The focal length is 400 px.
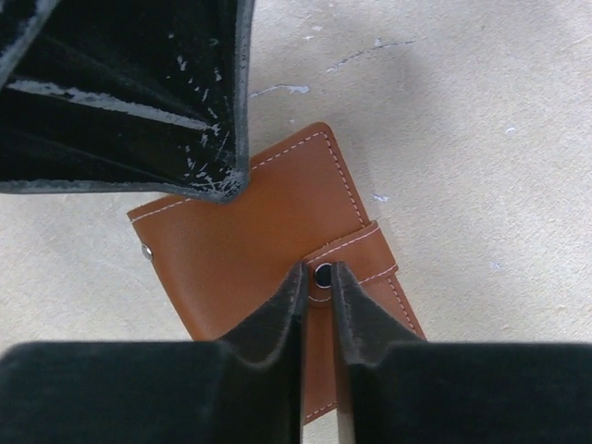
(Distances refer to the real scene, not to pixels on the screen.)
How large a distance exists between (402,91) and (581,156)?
3.04 inches

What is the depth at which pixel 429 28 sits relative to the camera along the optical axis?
0.514 feet

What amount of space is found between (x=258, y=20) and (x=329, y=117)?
0.156 feet

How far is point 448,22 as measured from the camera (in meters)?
0.156

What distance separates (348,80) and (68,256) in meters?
0.138

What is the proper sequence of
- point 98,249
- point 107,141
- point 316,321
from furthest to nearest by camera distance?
point 98,249 → point 316,321 → point 107,141

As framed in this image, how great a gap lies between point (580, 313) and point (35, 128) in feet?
0.635

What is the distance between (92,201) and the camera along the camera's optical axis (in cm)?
17.4

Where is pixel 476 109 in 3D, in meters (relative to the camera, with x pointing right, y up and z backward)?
(0.073, 0.045, -0.157)

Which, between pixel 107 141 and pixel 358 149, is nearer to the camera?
pixel 107 141

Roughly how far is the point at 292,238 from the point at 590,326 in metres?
0.130

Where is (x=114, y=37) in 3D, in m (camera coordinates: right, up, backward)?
(-0.033, 0.033, -0.075)

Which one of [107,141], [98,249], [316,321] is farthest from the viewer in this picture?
[98,249]

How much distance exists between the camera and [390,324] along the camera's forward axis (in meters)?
0.085

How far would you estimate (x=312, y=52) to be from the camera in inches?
6.35

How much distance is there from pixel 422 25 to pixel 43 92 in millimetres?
138

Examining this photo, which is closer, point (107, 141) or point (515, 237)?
point (107, 141)

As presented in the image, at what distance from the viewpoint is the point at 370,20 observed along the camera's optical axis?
0.520ft

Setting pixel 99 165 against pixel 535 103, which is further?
pixel 535 103

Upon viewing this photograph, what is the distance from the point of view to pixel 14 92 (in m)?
0.072

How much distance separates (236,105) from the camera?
0.099 meters

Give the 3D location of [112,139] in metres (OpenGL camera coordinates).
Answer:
(-0.040, 0.018, -0.092)

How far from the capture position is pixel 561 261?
6.19 inches
